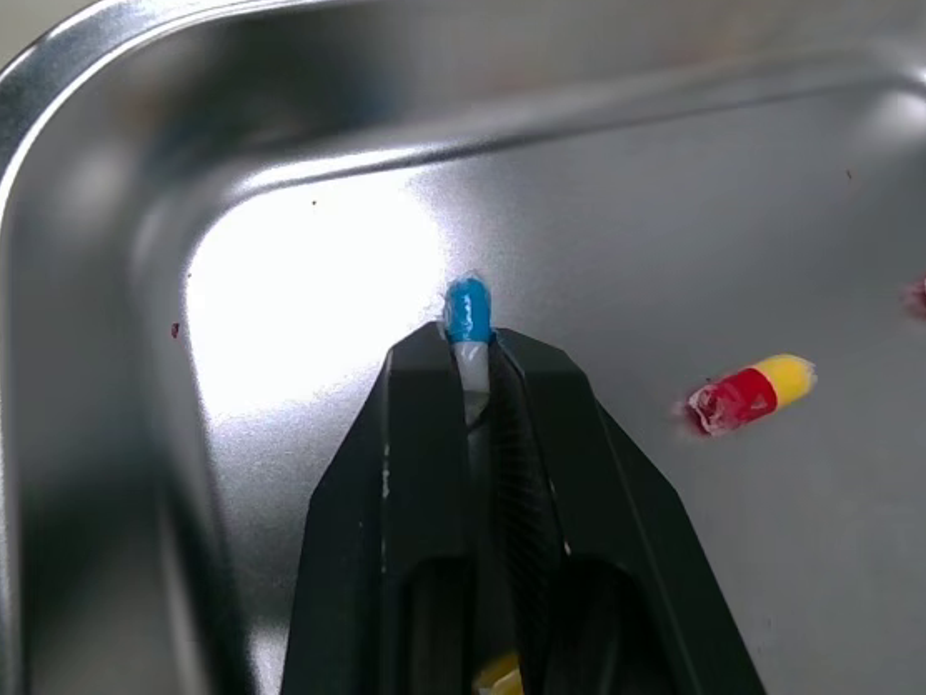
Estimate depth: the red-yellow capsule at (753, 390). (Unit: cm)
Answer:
approx. 10.6 centimeters
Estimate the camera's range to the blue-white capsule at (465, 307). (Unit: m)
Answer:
approx. 0.103 meters
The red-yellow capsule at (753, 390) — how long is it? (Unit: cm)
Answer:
approx. 2.3 centimeters
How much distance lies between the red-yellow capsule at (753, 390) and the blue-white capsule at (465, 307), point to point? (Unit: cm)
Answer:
approx. 5.0 centimeters
